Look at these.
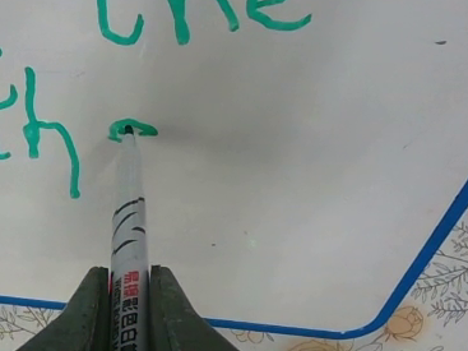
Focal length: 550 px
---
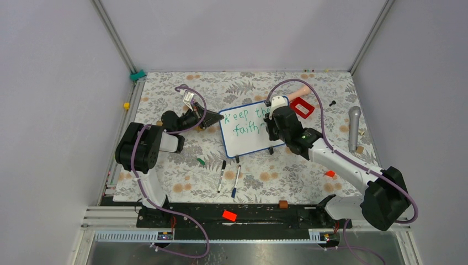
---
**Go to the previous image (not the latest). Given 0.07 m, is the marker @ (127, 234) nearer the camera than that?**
no

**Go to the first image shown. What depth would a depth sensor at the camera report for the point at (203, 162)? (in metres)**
approximately 0.204 m

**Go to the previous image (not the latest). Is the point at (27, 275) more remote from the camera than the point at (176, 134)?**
yes

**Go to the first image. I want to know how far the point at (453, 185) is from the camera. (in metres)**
approximately 0.217 m

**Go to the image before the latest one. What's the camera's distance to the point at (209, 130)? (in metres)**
approximately 0.195 m

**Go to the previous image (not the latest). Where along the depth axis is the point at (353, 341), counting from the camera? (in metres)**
approximately 0.301 m

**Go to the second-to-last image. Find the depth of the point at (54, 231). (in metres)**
approximately 0.225 m

